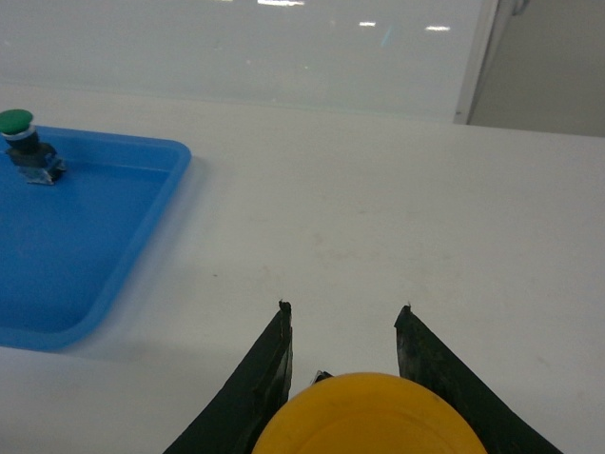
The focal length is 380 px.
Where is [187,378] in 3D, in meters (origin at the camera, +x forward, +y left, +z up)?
(0.293, 0.088, -0.117)

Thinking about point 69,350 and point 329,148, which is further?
point 329,148

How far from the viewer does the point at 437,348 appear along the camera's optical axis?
81mm

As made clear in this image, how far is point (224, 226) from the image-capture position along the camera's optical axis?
403mm

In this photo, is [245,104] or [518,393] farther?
[245,104]

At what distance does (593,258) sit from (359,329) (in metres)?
0.26

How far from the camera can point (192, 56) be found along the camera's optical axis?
57.4 cm

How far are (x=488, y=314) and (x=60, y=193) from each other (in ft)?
1.50

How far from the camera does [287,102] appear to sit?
0.59 metres

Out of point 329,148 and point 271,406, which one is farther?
point 329,148

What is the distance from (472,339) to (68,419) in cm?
31.8

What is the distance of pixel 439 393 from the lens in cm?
7.2

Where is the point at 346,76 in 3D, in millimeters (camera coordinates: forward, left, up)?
(562, -65, 219)

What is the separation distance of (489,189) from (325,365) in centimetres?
30.0

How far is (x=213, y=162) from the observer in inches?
18.79

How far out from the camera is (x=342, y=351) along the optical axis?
12.21 inches

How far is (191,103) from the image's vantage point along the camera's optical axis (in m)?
0.58

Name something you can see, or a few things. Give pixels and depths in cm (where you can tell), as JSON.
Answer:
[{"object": "tray", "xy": [69, 248]}, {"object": "green button", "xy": [15, 122], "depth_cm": 38.6}, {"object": "yellow button", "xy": [369, 418], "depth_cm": 6.1}]
